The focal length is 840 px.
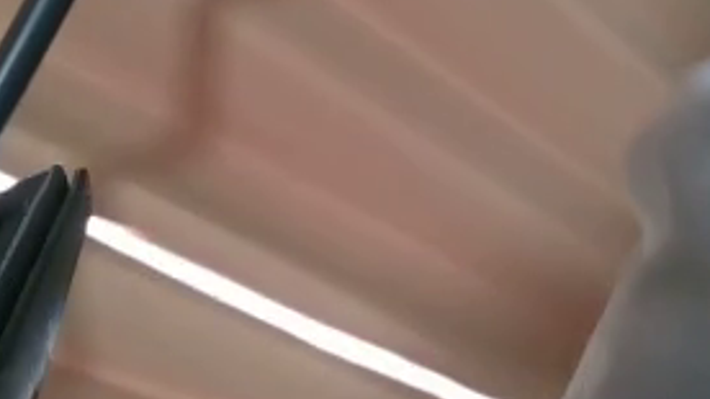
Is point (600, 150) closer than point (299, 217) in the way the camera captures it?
No

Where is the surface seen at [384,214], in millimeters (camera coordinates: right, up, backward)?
(27, -15, -823)

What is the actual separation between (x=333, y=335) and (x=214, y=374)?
114 millimetres

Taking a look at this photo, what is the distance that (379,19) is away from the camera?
0.780 metres

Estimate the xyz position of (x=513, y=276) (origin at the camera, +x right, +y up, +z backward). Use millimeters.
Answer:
(169, -83, -922)

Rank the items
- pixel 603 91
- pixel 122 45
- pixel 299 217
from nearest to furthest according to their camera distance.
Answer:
pixel 122 45, pixel 299 217, pixel 603 91

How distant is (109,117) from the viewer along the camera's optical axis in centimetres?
66.3

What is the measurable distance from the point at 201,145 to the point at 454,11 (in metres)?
0.276

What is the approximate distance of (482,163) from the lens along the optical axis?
84.8 cm

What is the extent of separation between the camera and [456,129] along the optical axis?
83.5 centimetres

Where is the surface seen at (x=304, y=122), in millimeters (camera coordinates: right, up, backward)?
(-46, 68, -745)

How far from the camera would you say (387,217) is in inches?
32.44

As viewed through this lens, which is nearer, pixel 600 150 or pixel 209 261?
pixel 209 261

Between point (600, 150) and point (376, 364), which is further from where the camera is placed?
point (600, 150)

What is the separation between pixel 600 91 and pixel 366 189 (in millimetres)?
299

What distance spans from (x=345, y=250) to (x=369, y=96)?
0.482ft

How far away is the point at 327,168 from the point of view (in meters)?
0.775

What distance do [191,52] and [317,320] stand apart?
0.262 metres

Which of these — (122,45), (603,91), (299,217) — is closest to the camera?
(122,45)

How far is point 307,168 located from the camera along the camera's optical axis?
0.767 metres

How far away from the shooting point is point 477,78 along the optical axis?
2.784ft

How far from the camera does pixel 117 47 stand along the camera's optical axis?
65.4cm

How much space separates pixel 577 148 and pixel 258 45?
405 millimetres
